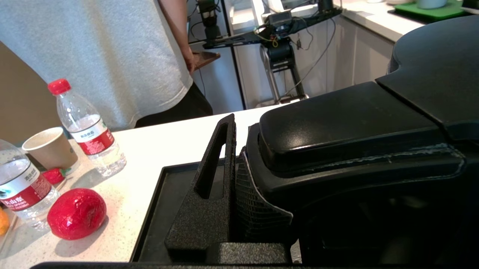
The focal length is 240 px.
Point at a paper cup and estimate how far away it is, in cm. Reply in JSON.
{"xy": [49, 147], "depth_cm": 50.4}
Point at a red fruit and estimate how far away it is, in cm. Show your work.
Pixel: (77, 213)
Edge pixels: (66, 192), (87, 235)
Size in pixels = sqrt((87 - 66)^2 + (235 - 192)^2) = 48 px
Actual size: about 7.6 cm
Depth = focal length * actual size / size in pixels = 240 * 7.6 / 48 = 38.0 cm
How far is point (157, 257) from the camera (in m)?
0.34
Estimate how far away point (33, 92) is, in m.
2.32
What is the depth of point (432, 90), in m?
0.07
